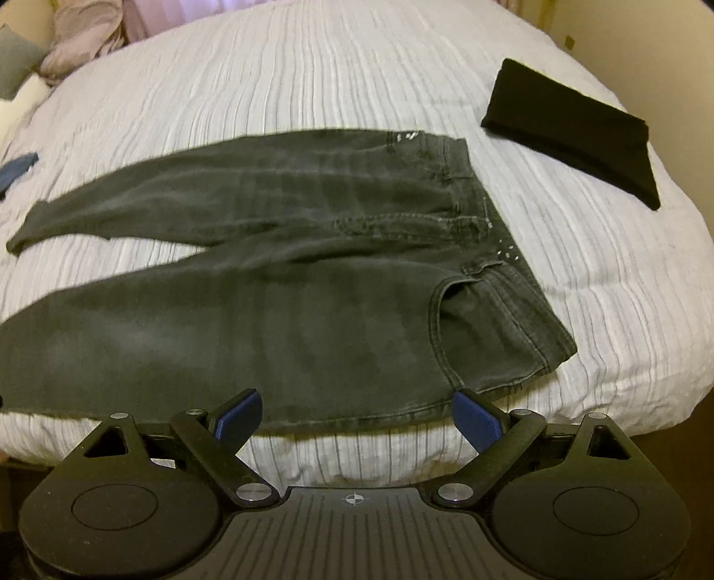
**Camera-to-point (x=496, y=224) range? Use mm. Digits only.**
410

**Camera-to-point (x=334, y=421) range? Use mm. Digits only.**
305

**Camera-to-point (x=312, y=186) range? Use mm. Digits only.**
442

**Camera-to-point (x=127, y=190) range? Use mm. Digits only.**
482

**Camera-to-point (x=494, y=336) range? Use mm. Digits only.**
321

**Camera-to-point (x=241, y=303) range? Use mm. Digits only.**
359

